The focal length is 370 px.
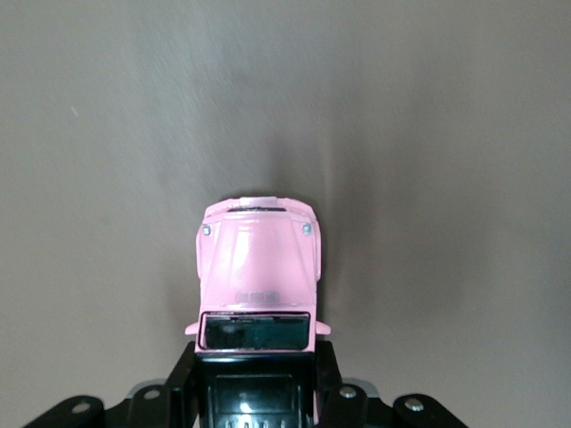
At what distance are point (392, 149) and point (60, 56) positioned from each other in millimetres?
143

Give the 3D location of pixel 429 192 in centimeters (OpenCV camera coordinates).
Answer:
(6.2, -0.9, 15.9)

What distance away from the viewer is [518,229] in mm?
164

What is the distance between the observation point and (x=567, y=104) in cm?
15.5

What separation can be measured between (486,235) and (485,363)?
0.06 metres

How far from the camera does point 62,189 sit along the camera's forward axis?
0.16 m

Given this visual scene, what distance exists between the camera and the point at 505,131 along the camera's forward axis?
15.7cm

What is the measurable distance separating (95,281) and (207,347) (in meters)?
0.07

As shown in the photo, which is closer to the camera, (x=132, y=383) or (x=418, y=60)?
(x=418, y=60)

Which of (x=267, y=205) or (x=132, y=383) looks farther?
(x=132, y=383)

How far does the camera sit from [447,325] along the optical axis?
17.1 cm

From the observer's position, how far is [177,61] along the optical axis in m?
0.15

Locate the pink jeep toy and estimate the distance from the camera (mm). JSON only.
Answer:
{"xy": [257, 273], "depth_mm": 138}

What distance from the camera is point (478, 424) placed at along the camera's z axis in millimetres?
181

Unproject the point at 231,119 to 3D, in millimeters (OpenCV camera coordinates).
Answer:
(-23, -40, 155)

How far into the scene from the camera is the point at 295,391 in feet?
0.42

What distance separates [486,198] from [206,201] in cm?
12.3
